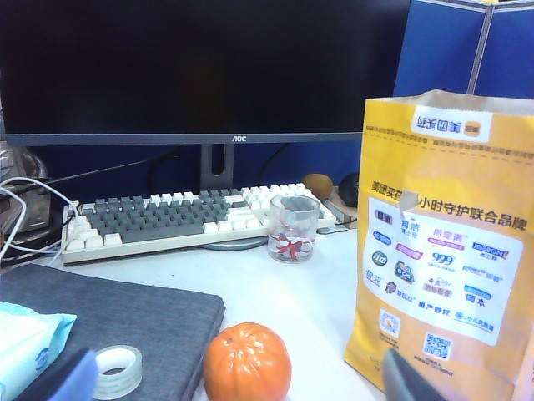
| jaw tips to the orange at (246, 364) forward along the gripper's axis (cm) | 13.9 |
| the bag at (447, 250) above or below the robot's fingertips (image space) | above |
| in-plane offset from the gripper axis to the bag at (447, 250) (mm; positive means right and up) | 132, -83 |
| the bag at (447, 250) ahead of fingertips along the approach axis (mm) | 158 |
